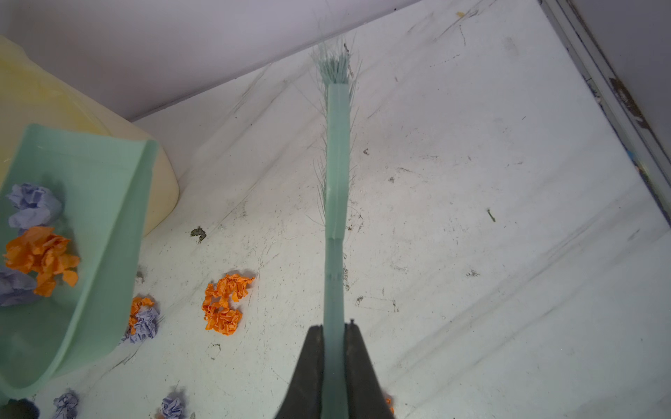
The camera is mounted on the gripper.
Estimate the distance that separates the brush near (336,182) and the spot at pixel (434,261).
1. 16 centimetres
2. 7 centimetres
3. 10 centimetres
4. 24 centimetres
4. 24 centimetres
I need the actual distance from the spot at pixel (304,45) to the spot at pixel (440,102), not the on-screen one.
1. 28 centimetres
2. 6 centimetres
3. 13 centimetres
1. 28 centimetres
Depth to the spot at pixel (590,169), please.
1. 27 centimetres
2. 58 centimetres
1. 27 centimetres
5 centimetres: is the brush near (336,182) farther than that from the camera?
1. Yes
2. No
1. Yes
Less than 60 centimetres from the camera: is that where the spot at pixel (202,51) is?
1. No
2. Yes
2. Yes
